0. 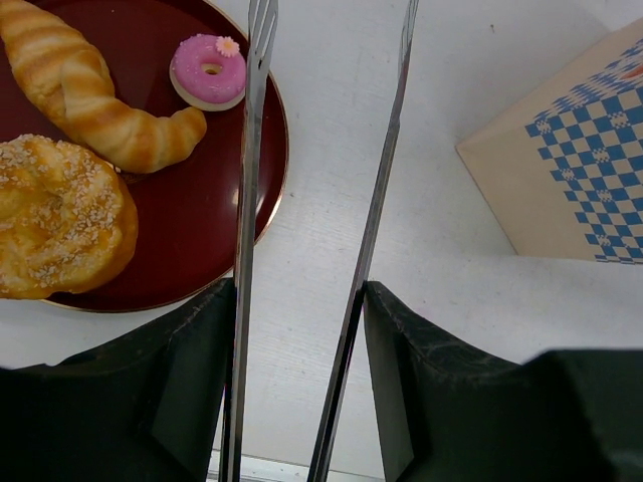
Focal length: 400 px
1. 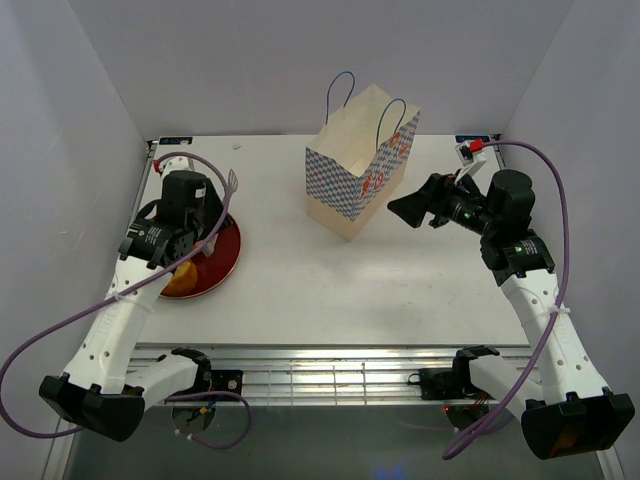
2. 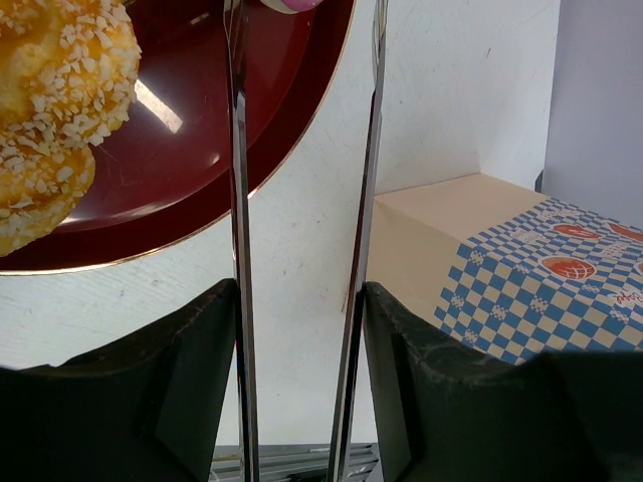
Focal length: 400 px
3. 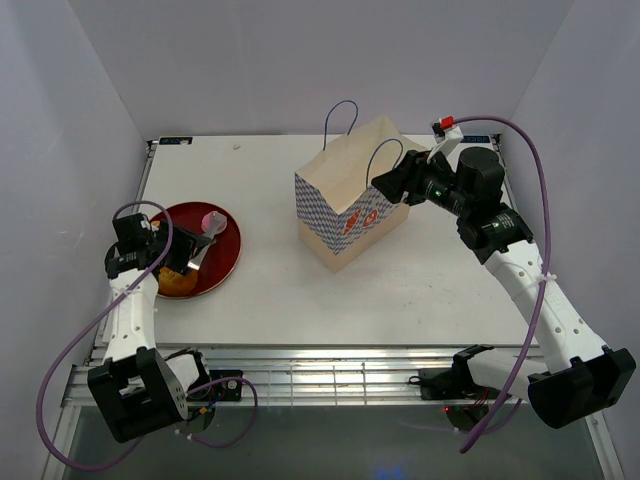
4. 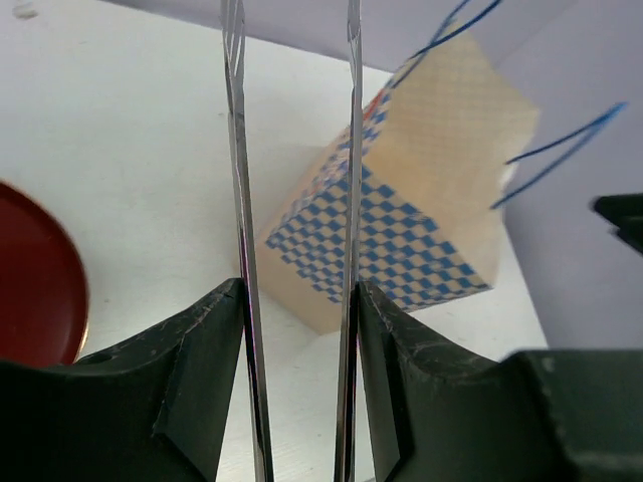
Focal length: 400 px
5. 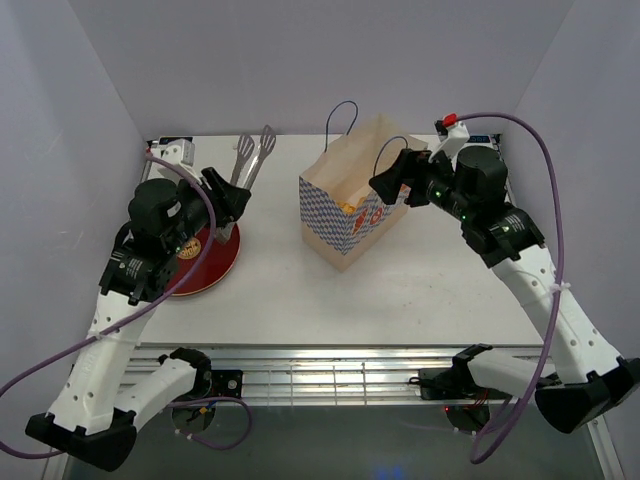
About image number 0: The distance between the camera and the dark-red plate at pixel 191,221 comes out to 376 mm.
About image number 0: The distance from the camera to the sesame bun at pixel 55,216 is 306 mm.
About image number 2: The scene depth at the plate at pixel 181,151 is 233 mm.
